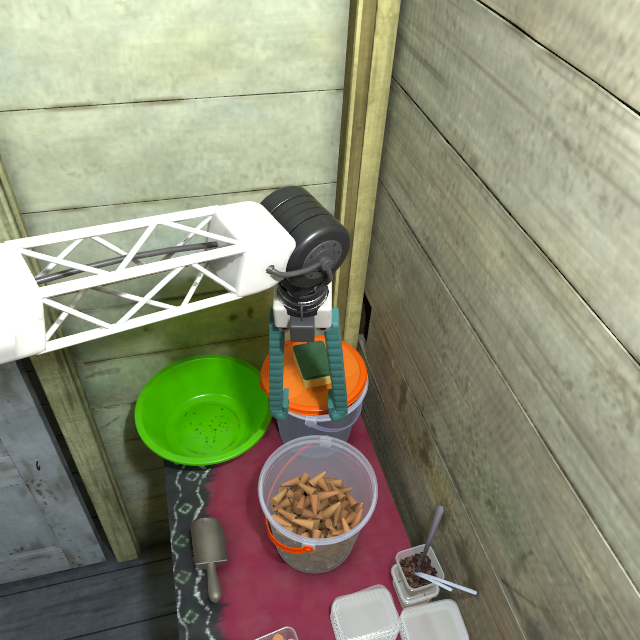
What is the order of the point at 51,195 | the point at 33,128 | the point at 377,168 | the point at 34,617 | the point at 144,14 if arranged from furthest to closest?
1. the point at 34,617
2. the point at 377,168
3. the point at 51,195
4. the point at 33,128
5. the point at 144,14

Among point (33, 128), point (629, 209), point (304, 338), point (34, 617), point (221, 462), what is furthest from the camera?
point (34, 617)

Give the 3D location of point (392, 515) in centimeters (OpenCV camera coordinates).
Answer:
(14.3, 38.6, 117.7)

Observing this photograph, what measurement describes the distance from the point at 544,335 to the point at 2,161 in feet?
2.769

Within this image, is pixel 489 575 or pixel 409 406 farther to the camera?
pixel 409 406

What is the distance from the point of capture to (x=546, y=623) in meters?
0.754

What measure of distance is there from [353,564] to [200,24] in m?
0.949

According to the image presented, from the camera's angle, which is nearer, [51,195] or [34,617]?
[51,195]

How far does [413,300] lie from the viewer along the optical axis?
40.64 inches

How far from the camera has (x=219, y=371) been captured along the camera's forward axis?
134.8cm

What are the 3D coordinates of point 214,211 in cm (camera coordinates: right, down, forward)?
(-11.2, -11.5, 63.0)

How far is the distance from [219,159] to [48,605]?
1.459 metres

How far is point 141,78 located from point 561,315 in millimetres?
706

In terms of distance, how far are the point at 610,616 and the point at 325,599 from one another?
553 mm

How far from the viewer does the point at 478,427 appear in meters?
0.860

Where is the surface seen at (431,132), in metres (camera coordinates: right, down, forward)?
(0.163, -0.274, 0.871)

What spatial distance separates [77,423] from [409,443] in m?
0.756

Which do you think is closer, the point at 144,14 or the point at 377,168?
the point at 144,14

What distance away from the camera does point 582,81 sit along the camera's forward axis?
551 millimetres

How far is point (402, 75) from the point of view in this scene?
3.093ft

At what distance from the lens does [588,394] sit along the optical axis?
1.996 feet

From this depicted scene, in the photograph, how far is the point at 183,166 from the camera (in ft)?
3.391

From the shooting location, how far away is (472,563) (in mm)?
944
